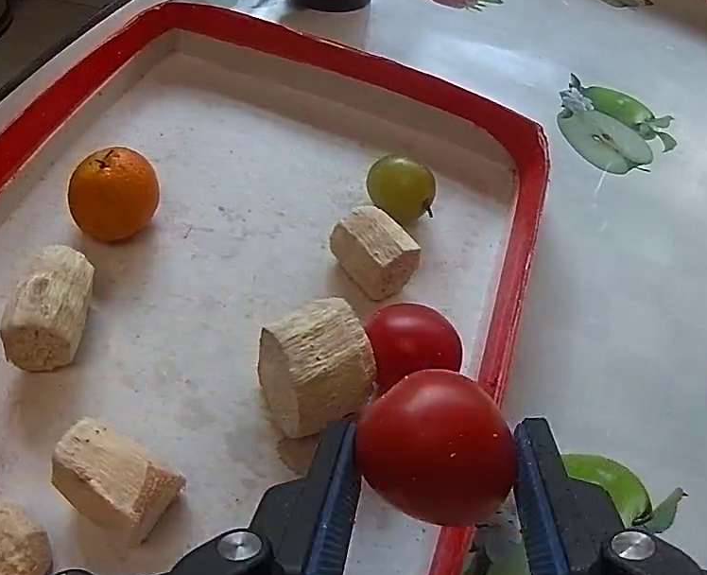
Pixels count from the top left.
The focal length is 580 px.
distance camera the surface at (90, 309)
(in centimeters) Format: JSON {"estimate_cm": 19.2}
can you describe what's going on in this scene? a black two-fingered gripper is holding a shiny red tomato over the edge of a white tray with a red rim. the tray holds some fruit and several rough, pale chunks that look like wood or cut root. it's sitting on a surface printed with green apples.
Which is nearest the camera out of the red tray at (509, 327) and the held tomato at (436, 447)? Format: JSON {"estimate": "held tomato"}
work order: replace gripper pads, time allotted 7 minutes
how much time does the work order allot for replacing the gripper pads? it allots 7 minutes for that.
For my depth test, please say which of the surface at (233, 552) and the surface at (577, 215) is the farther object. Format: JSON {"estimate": "surface at (577, 215)"}
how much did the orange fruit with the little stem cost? i can't tell what it cost from a photo.
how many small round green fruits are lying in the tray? there's one small round green fruit in the tray.
